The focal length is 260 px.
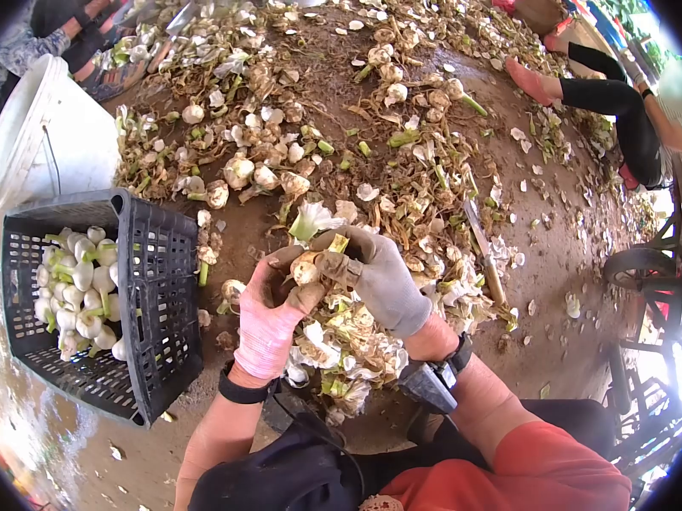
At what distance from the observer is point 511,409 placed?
21.3 centimetres

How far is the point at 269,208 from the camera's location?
46.0 centimetres

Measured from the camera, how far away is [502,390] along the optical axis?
0.806 feet

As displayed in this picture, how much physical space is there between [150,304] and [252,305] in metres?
0.167

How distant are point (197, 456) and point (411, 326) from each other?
28.7cm

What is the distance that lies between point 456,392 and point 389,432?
1.110ft

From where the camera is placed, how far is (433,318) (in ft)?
0.820

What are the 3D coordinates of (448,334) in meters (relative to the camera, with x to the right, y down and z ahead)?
(0.115, 0.084, 0.253)

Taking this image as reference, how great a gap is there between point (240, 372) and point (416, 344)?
184 millimetres

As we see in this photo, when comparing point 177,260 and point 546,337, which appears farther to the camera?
point 546,337

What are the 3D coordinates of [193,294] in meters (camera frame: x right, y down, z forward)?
(-0.273, 0.074, 0.426)

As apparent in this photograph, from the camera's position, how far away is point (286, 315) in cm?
23.7

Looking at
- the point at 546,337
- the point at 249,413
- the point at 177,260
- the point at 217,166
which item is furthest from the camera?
the point at 546,337

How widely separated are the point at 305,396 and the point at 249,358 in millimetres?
279

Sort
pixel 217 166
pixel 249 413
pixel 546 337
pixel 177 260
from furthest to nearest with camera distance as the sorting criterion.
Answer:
pixel 546 337 > pixel 217 166 > pixel 177 260 > pixel 249 413

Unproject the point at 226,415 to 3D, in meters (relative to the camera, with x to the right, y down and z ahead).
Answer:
(-0.122, 0.173, 0.223)

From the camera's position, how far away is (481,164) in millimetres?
535

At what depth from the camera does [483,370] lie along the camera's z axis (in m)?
0.253

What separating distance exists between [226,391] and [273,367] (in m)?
0.061

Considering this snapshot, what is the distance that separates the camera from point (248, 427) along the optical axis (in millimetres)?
232

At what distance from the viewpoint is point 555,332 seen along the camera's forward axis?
57.3 cm

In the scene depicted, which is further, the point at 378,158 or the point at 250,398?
the point at 378,158

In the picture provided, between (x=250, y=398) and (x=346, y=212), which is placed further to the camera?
(x=346, y=212)
